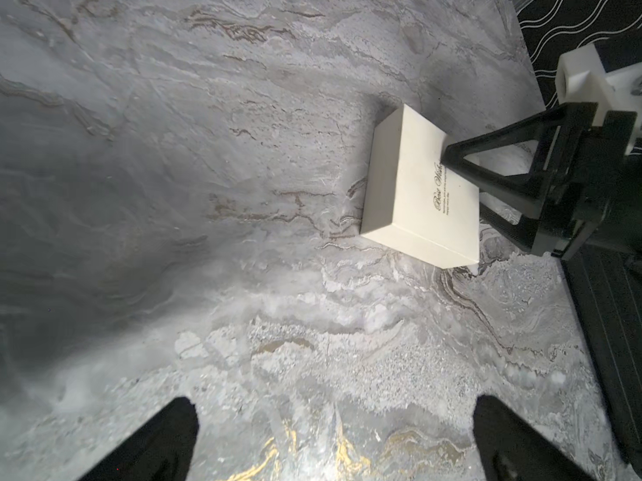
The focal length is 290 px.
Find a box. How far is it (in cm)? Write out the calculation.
Pixel: (423, 203)
Opposite edges: (417, 258), (435, 126)
Apparent size = sqrt((435 - 417)^2 + (258 - 126)^2) = 133 px
Actual size: about 10.4 cm
Depth = focal length * actual size / apparent size = 290 * 10.4 / 133 = 22.7 cm
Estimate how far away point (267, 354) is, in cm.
17.0
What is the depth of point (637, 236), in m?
0.194
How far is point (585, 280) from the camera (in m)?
0.365
